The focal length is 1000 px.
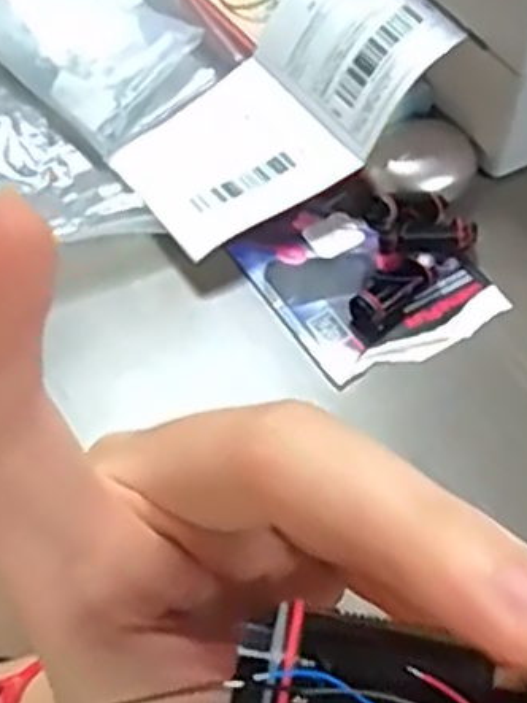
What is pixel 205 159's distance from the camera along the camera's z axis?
520mm

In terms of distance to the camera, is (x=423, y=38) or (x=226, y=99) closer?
(x=423, y=38)

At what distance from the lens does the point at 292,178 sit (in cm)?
50.7

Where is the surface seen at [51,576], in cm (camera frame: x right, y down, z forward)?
(-2.9, 3.1, 14.2)

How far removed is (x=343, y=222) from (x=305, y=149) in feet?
0.139

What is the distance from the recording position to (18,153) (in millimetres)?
544

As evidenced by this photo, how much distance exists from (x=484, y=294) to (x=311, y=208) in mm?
100

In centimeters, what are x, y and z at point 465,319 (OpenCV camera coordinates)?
(9.9, -1.6, 48.2)

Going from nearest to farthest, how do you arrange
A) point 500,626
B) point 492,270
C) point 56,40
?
point 500,626 < point 492,270 < point 56,40

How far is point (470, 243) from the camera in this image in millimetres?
501

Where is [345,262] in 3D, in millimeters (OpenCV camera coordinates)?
(42, -45, 503)

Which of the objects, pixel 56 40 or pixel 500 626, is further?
pixel 56 40

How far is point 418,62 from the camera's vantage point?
18.91 inches

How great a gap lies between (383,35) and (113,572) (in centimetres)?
40.6

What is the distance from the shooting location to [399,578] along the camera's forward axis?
0.386 ft

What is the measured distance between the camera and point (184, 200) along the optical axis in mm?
505

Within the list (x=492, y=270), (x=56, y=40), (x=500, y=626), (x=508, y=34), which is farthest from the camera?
(x=56, y=40)

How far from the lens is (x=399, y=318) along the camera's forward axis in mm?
478

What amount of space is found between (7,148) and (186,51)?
11.0cm

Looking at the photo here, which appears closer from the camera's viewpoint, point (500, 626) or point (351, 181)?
point (500, 626)

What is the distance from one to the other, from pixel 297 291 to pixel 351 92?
108 millimetres

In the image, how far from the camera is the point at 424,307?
48.4 cm
